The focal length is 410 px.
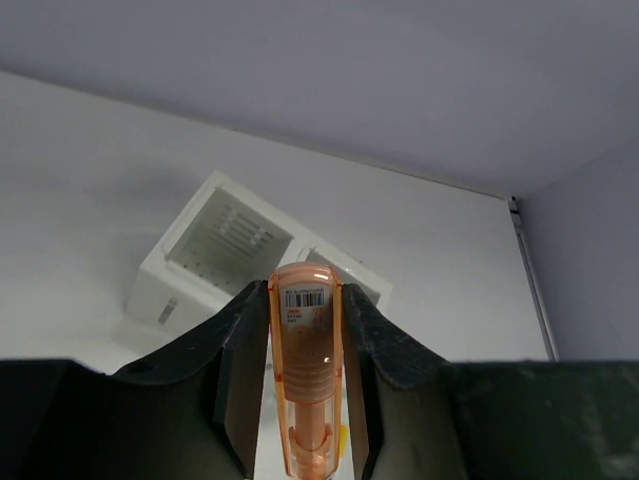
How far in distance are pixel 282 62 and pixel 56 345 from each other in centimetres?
35.1

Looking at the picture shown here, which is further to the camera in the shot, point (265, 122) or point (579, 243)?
point (579, 243)

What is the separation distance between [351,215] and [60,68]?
37.1 cm

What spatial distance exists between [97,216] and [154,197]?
2.35 inches

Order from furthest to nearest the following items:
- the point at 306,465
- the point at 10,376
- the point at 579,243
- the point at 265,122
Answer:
1. the point at 579,243
2. the point at 265,122
3. the point at 306,465
4. the point at 10,376

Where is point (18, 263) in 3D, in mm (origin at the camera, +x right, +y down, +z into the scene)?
(-266, 20, 362)

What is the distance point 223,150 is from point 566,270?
56.8cm

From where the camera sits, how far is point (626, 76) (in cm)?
49.1

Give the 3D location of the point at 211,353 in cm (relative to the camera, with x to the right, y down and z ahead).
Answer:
(-2.1, 2.2, 7.8)

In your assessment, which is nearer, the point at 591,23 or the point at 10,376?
the point at 10,376

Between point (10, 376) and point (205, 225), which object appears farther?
point (205, 225)

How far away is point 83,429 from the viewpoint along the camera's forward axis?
3.0 centimetres

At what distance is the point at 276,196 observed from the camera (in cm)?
51.6

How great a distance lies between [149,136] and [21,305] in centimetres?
21.9

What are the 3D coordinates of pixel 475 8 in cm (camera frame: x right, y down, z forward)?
(15.2, -22.5, 40.0)

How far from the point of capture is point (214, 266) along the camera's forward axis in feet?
1.37

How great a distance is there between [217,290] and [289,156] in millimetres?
293

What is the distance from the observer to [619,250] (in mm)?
598

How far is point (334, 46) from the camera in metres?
0.43

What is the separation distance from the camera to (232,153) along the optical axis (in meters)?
0.51

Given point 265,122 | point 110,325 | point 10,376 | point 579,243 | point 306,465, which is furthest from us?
point 579,243

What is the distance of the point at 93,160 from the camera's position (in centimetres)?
42.8

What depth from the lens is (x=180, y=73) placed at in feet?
1.48
